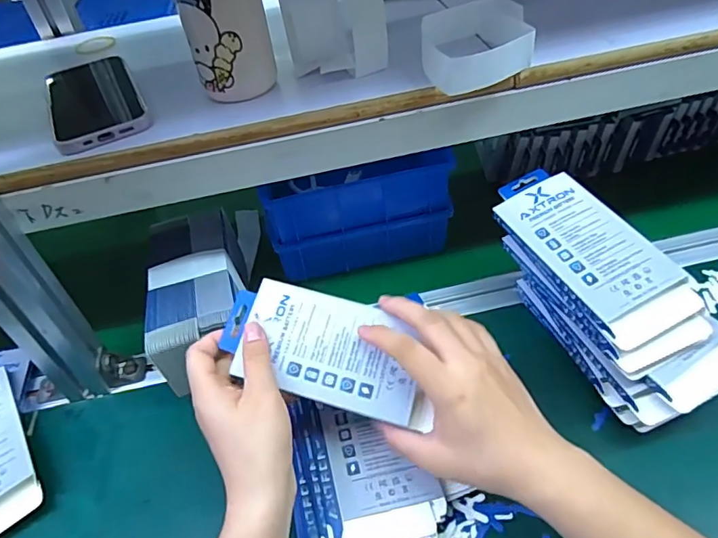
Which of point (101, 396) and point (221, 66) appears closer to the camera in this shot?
point (221, 66)

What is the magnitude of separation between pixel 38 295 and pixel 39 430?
0.519 ft

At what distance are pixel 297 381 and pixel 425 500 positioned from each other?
13.0cm

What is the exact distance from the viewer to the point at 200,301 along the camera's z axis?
1.500 feet

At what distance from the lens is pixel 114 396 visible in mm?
502

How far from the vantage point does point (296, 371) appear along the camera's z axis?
0.382 m

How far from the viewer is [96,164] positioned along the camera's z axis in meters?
0.374

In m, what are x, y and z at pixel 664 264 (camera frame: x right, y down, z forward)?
(0.234, -0.004, 0.411)

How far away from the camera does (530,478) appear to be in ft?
1.102

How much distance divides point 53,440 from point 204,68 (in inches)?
14.51

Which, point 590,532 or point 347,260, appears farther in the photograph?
point 347,260

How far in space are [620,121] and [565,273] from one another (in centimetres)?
29.7

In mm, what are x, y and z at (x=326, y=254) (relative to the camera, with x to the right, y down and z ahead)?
(-36, -16, 555)

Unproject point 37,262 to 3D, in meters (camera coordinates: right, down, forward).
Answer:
(-0.268, -0.006, 0.415)

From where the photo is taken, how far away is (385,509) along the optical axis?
1.283ft

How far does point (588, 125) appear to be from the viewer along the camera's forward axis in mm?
603

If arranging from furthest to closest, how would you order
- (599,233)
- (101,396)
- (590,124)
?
(590,124)
(101,396)
(599,233)

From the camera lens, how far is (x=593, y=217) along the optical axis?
44.4cm

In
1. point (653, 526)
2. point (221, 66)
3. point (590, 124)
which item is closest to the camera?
point (653, 526)

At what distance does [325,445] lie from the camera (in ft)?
1.376

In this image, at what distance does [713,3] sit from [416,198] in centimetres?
48.2

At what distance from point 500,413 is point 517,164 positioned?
1.226 ft
